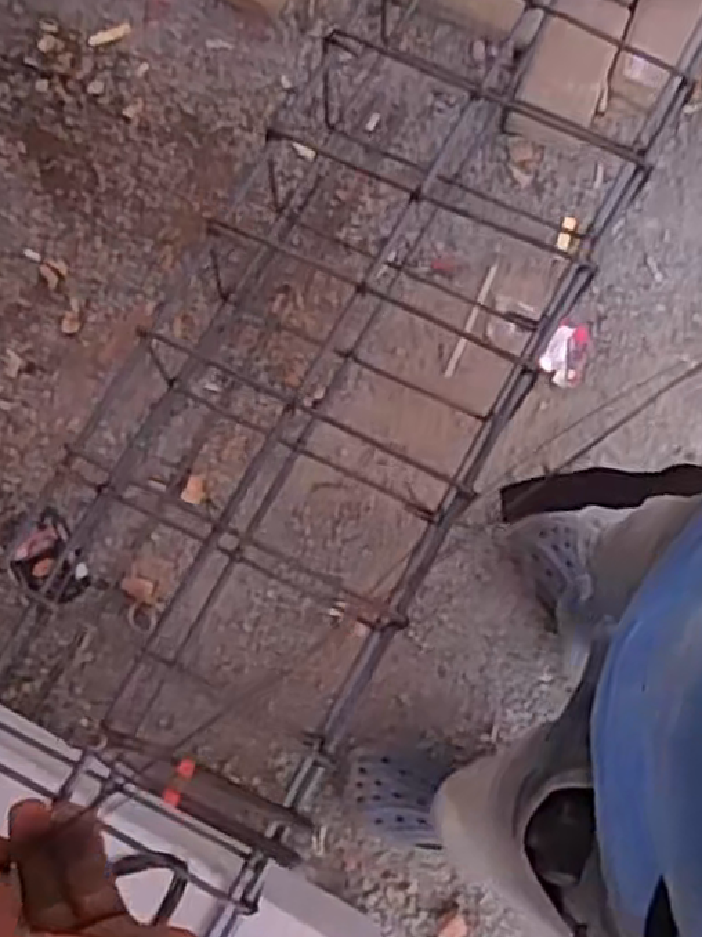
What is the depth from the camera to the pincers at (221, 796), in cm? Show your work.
Edge pixels: (99, 737), (312, 839)
Real span parallel to the image plane ≈ 19.9 cm
Span in the image = √((312 - 99)² + (839 - 737)²) = 236 px
Focal length ≈ 1020 px
Depth = focal length × real span / span in the image = 1020 × 19.9 / 236 = 86.0 cm
